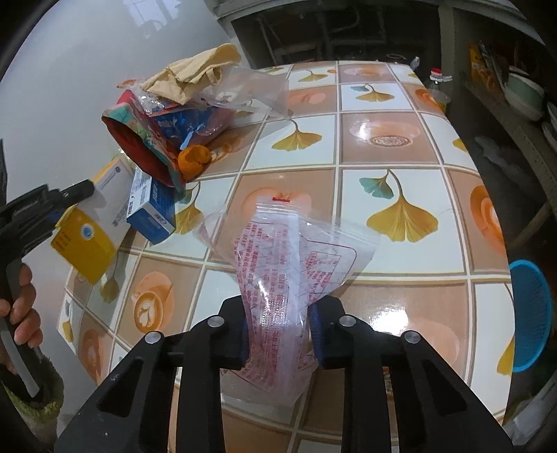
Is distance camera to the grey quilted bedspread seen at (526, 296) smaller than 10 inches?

I can't tell, because I don't see any grey quilted bedspread.

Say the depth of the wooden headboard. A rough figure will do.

I can't find the wooden headboard in this picture.

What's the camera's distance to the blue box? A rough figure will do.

6 inches

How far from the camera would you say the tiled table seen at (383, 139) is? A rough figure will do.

7 inches

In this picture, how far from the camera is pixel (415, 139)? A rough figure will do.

7 inches

